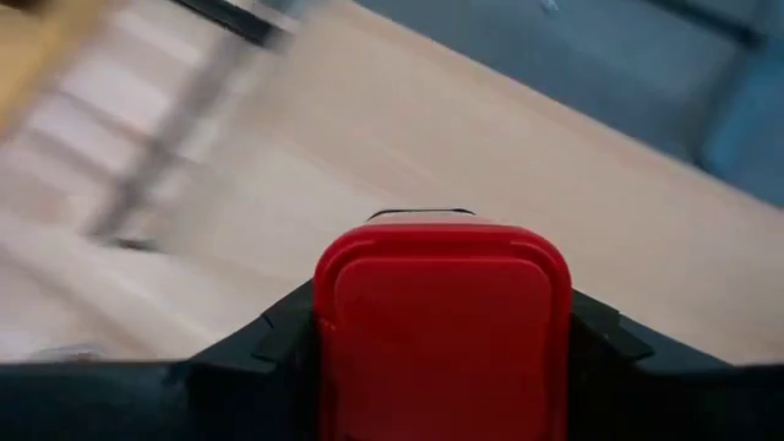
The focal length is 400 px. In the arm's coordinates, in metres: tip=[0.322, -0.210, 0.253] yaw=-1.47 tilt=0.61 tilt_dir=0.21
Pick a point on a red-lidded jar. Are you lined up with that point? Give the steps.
Red-lidded jar: pixel (441, 321)
Going straight down, the gripper lands at: (429, 288)
Offset right in the image ≈ 0.002 m
Offset up in the image ≈ -0.009 m
Image right, in the arm's axes = (cos(yaw), sin(yaw)) = (cos(-1.47), sin(-1.47)) = (0.101, -0.995)
Image up, in the arm's axes = (-sin(yaw), cos(yaw)) = (0.995, 0.101)
Move = offset right × image right + offset up × image up = 0.002 × (0.101, -0.995) + (-0.009) × (0.995, 0.101) = (-0.009, -0.003) m
Goal = tip + move = (0.322, -0.210) + (-0.009, -0.003) = (0.313, -0.213) m
Length of the move = √((-0.009)² + (-0.003)²) = 0.009 m
Lined up (within 0.02 m)? 0.009 < 0.02, so yes
